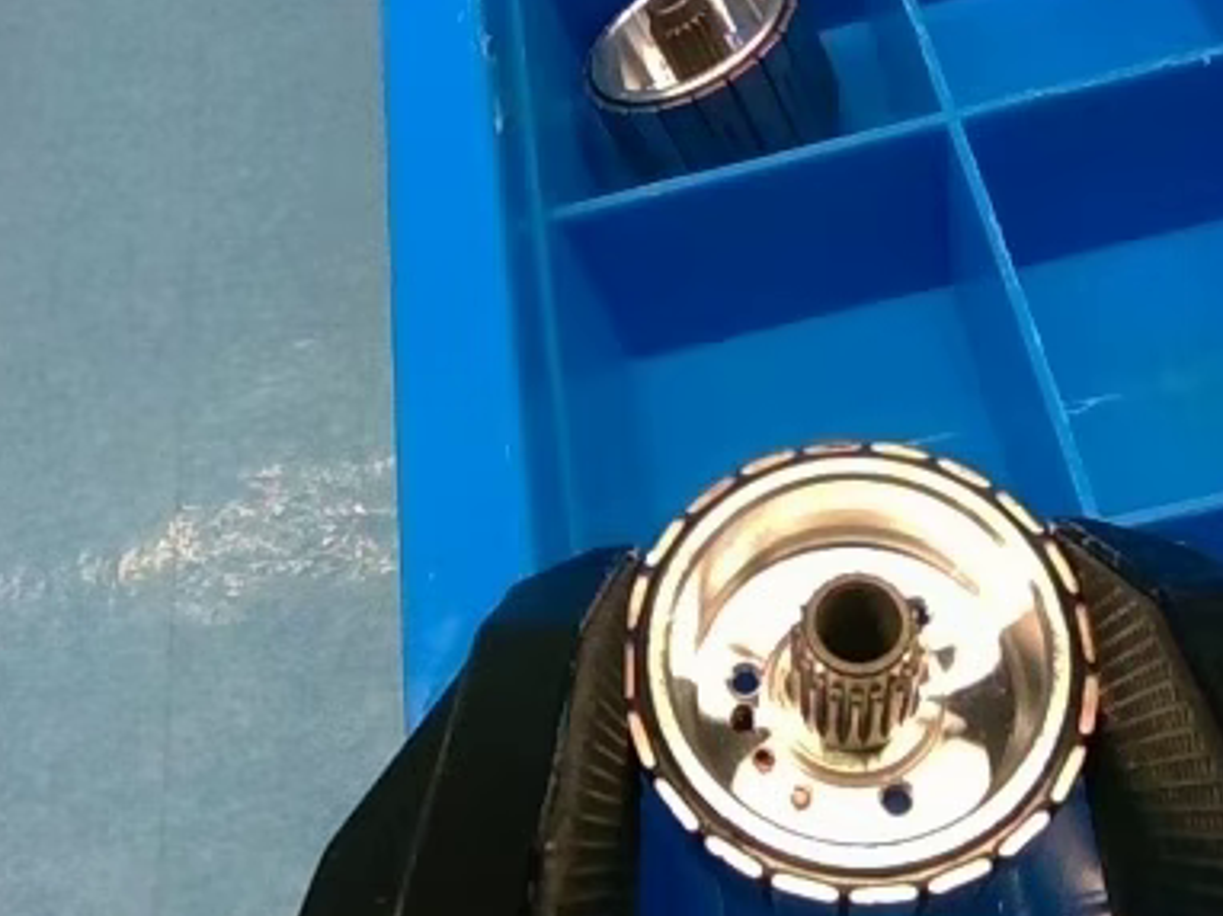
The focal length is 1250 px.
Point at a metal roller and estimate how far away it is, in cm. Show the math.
Position in the image: (862, 642)
Edges: (861, 446), (861, 907)
Size in the image = 907 − 446 = 461 px
Actual size ≈ 3.6 cm
Depth = focal length × actual size ÷ size in the image = 1250 × 3.6 ÷ 461 = 9.8 cm
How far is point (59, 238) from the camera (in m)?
0.222
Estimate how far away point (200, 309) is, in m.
0.209
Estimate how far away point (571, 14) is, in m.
0.181
